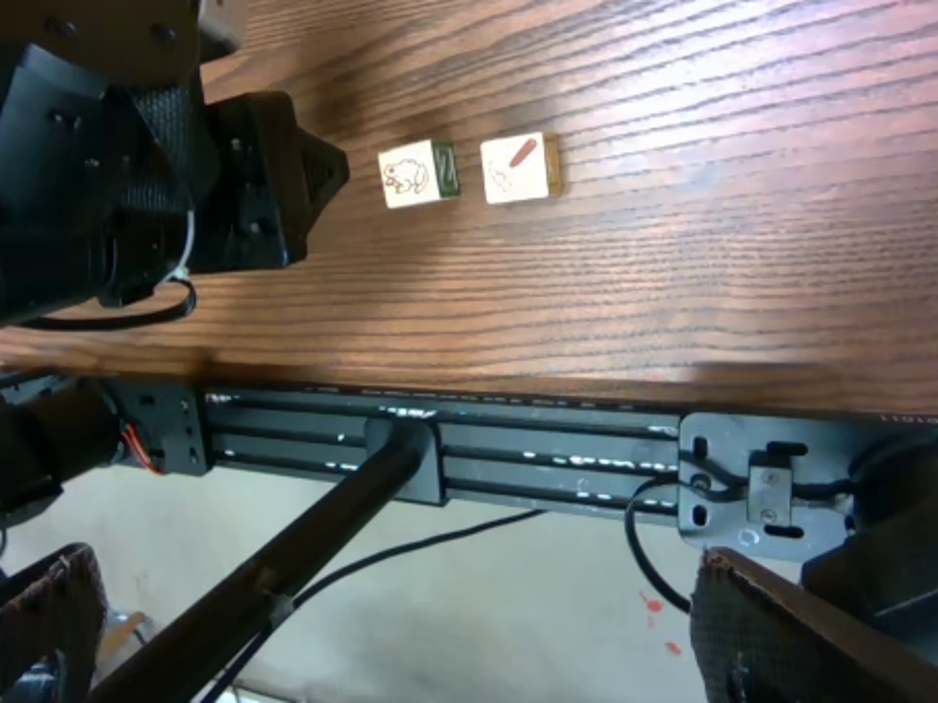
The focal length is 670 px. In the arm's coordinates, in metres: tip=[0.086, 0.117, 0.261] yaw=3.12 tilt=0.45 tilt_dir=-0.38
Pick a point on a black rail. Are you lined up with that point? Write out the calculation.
Black rail: pixel (442, 433)
Going straight down, the gripper lands at: (625, 274)
Gap right in the image: about -0.089 m
Gap up in the image: about -0.096 m
Image right, in the arm's axes = (cos(yaw), sin(yaw)) = (cos(3.12), sin(3.12)) = (-1.000, 0.022)
Image up, in the arm's axes = (-sin(yaw), cos(yaw)) = (-0.022, -1.000)
Move = gap right * image right + gap up * image up = -0.089 * (-1.000, 0.022) + (-0.096) * (-0.022, -1.000) = (0.091, 0.094) m
Target = tip + move = (0.086, 0.117) + (0.091, 0.094) = (0.177, 0.211) m
Length of the move = sqrt(0.091^2 + 0.094^2) = 0.131 m
Lined up (within 0.02 m)? 0.131 >= 0.02, so no
